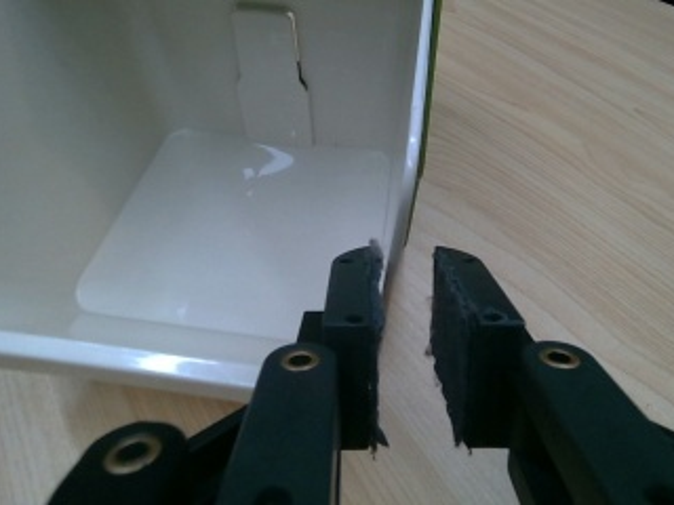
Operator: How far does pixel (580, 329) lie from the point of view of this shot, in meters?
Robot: 0.190 meters
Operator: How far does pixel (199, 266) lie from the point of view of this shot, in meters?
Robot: 0.212 meters
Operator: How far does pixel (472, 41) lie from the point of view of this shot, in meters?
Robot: 0.349 meters
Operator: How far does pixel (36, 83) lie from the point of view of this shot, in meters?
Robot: 0.186 meters
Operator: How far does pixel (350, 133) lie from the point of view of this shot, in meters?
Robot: 0.256 meters
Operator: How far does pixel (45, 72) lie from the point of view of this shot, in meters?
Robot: 0.189 meters
